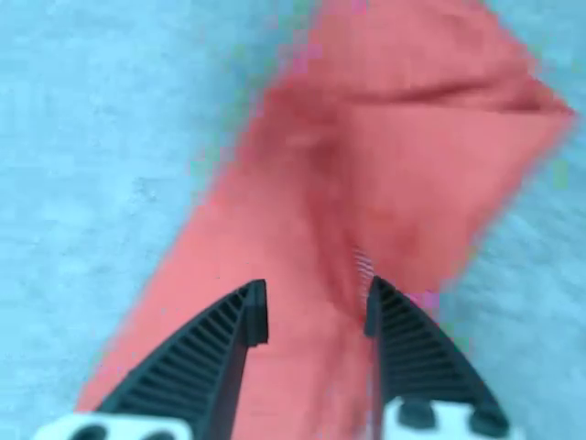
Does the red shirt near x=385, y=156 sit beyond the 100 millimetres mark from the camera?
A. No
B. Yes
B
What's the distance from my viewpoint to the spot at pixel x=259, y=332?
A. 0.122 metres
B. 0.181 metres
A
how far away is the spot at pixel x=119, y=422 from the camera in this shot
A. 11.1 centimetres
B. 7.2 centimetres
B
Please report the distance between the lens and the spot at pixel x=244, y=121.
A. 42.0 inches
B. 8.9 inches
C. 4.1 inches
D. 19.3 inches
B
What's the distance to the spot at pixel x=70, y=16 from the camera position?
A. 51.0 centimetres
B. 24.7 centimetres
B
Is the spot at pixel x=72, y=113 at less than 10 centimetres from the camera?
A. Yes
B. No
B
